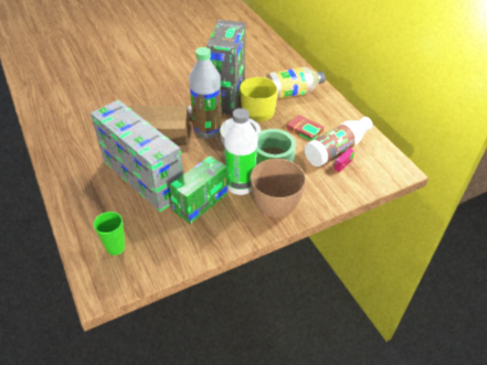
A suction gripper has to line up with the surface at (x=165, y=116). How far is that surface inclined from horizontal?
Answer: 0°
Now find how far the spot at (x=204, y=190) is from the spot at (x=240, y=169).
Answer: 8.2 cm
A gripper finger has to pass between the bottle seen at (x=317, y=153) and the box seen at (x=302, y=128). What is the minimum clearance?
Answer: 2.8 cm
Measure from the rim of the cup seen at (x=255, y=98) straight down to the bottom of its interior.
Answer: 6.8 cm
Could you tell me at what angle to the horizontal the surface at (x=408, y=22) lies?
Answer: 90°
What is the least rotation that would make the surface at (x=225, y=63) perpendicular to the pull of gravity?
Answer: 90°
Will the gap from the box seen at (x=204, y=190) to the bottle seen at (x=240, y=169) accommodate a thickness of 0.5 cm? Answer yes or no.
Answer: Yes
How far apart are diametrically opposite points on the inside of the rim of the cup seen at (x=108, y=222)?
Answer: 4.6 cm
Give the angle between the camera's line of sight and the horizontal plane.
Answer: 46°
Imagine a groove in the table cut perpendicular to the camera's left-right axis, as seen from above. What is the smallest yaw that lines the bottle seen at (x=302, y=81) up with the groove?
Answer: 71°
